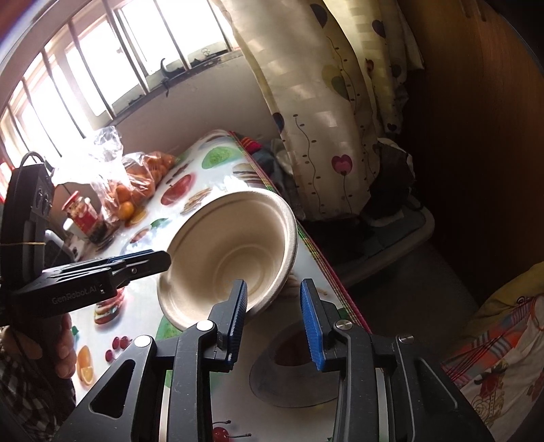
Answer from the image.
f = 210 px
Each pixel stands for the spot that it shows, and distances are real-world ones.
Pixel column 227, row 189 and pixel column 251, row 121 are 15.7 in apart.
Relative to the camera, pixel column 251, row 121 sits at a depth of 22.8 in.
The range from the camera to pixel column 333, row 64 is 10.0 in.
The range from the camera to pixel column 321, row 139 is 14.0 in.
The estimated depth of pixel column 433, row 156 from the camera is 20.7 in.
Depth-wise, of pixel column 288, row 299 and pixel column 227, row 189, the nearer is pixel column 288, row 299.
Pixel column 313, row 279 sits 6.8 in from the camera.
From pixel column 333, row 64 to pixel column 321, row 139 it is 5.8 in.
